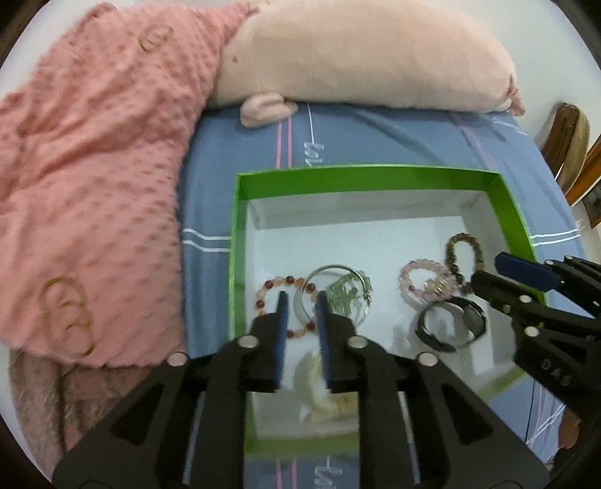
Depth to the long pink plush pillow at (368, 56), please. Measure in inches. ~9.4 in.
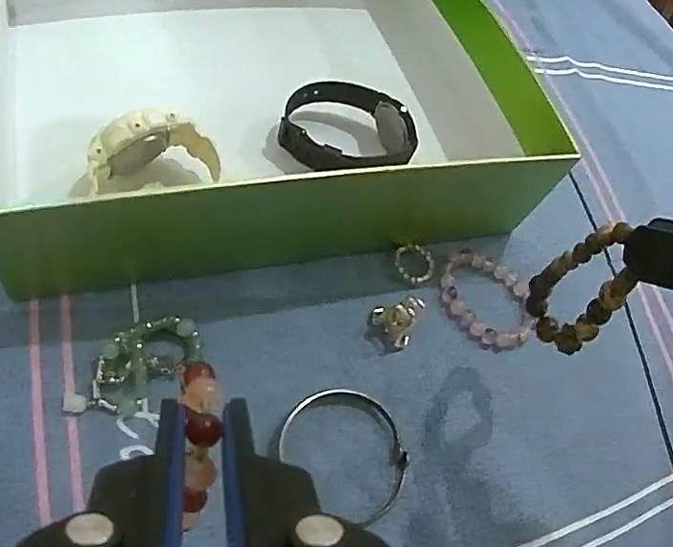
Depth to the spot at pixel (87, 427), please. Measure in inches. ~8.8 in.
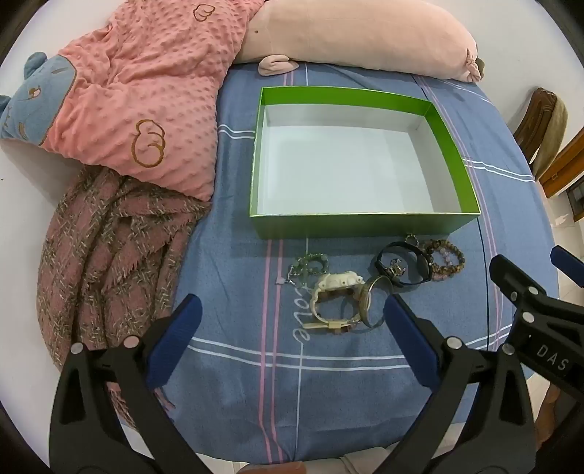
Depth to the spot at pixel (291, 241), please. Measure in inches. ~10.9 in.
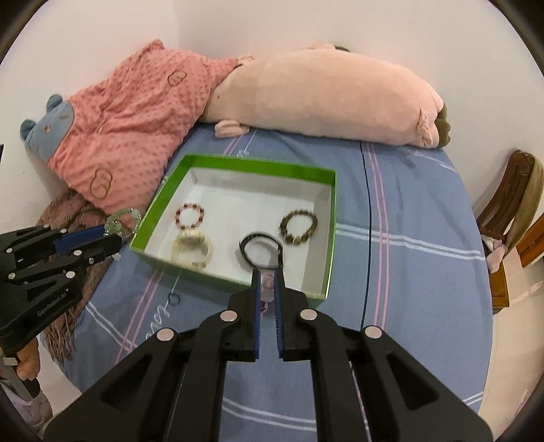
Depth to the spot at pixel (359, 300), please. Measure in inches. ~10.9 in.
